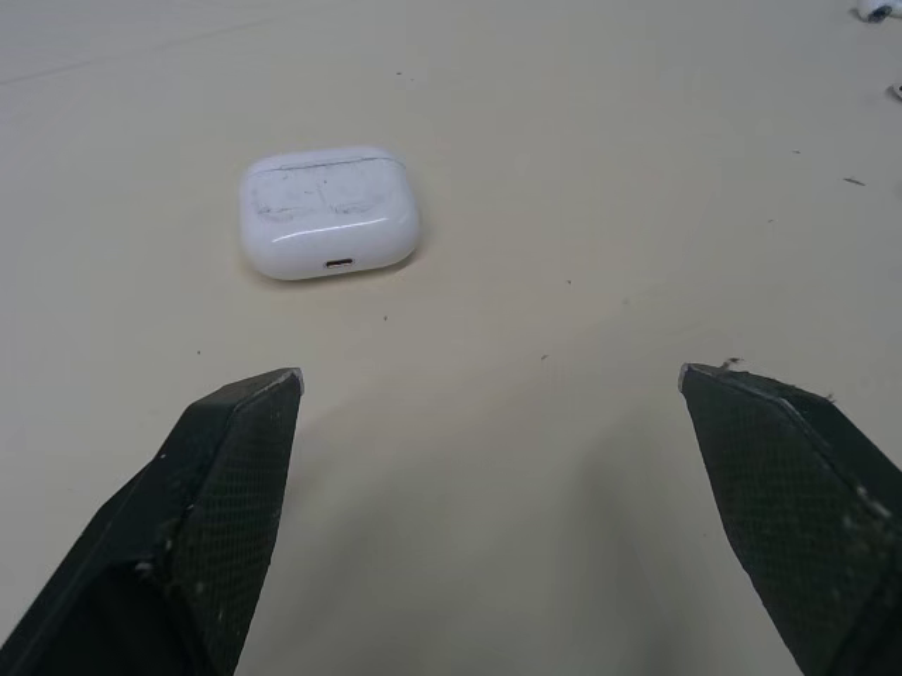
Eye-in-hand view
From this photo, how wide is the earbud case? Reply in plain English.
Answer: Something like 2.0 in.
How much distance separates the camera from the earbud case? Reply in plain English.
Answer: Estimated at 6.1 in.
